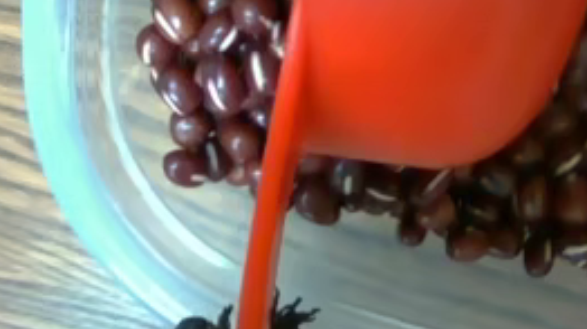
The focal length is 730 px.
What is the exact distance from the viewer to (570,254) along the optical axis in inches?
4.72

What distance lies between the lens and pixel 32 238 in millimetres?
198

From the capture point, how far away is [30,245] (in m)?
0.199

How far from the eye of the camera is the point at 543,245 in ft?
0.396

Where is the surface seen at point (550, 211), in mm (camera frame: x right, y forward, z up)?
(41, 119, -7)

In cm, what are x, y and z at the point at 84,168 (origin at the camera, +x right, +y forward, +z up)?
(-2.9, 10.1, -0.1)

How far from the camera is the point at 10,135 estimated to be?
0.187 meters

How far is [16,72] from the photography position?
180 mm

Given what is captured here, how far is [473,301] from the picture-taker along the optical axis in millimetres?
176

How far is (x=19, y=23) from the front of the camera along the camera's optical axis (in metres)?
0.175

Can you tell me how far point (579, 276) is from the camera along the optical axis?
168mm

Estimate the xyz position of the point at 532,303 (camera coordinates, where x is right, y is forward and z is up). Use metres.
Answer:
(0.054, 0.173, -0.031)
